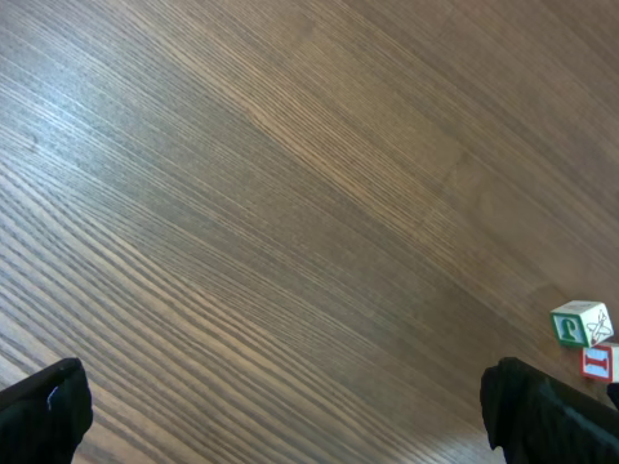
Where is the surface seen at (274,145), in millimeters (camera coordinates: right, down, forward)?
(-27, -65, 312)

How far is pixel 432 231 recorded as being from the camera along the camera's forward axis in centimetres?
34.9

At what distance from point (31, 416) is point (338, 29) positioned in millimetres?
341

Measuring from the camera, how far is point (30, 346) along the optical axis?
24.7cm

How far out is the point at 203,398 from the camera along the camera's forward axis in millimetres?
277

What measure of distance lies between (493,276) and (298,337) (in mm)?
180

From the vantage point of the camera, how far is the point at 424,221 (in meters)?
0.35

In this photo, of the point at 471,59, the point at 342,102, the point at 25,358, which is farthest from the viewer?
the point at 471,59

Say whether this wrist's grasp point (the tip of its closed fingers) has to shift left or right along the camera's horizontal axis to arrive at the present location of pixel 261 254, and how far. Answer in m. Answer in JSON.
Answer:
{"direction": "left", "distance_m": 0.030}

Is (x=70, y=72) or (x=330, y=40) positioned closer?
(x=70, y=72)

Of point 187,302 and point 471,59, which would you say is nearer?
point 187,302

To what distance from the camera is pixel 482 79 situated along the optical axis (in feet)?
1.26

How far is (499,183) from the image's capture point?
0.38m

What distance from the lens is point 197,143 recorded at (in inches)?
11.56

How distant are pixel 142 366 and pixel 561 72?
1.491ft

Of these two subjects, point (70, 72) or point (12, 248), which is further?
point (70, 72)

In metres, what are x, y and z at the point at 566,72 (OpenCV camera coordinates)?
(0.252, -0.156, 0.417)

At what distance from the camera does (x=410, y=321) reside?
0.33m

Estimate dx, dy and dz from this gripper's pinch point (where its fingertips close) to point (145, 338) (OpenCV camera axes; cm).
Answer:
(-10.3, 3.6, 17.4)

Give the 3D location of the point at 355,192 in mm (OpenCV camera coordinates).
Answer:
(35, -31, 330)

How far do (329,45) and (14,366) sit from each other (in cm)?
31.6

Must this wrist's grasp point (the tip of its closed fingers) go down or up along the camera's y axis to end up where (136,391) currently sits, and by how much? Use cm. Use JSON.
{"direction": "down", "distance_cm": 6.9}

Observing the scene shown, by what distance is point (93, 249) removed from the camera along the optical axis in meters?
0.27

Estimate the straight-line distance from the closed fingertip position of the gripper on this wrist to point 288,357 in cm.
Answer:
21.2

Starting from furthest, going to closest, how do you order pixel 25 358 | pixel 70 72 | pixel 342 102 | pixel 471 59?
1. pixel 471 59
2. pixel 342 102
3. pixel 70 72
4. pixel 25 358

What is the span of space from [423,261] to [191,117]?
8.29 inches

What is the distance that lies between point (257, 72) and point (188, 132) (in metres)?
0.07
